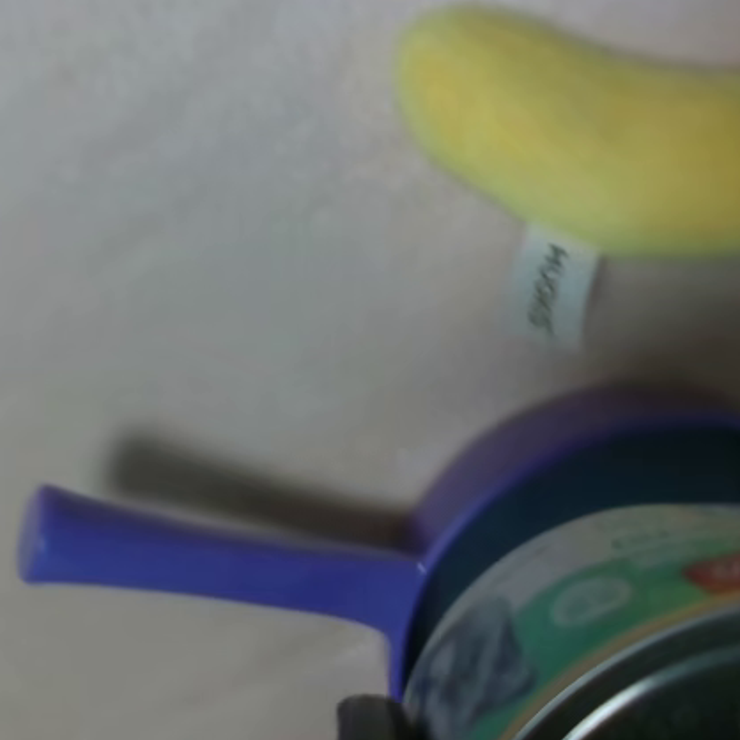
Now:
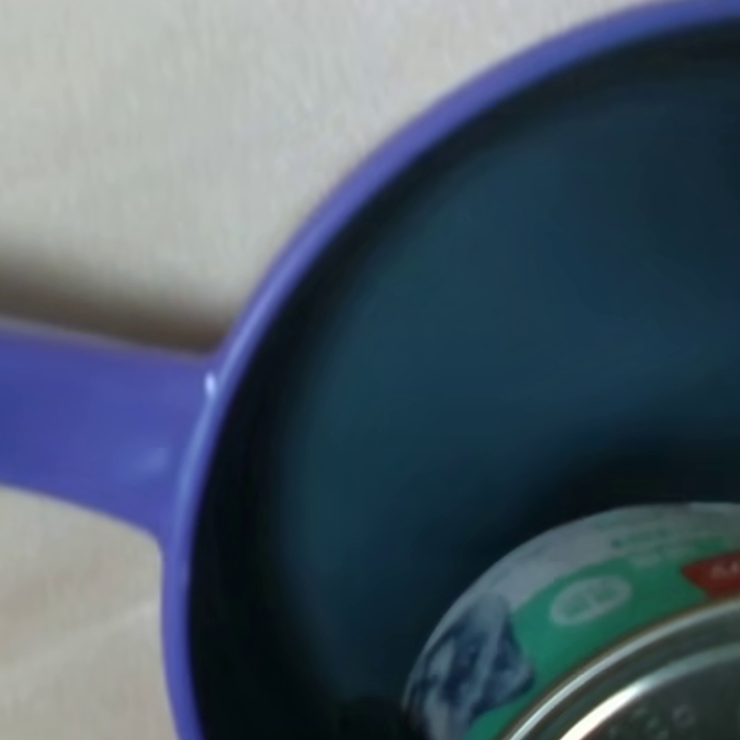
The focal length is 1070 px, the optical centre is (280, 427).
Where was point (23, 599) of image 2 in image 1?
[292, 631]
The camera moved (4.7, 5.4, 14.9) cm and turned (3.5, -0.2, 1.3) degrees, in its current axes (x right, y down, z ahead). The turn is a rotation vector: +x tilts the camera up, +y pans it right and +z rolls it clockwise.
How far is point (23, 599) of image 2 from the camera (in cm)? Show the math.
In image 1: (292, 631)
Lens distortion: small
Corrected for the turn = (292, 631) rotated by (-3.5, 0.2, -1.3) degrees = (301, 699)
Disparity in x = 301 - 23 = 278 px
Pixels from centre = 301 - 280 = 21 px
Depth = (focal length × move right - pixels from centre × move ahead) / disparity = (1070 × 4.7 - 21 × 14.9) / 278 = (5029 - 312.9) / 278 = 4716.1 / 278 = 17.0 cm
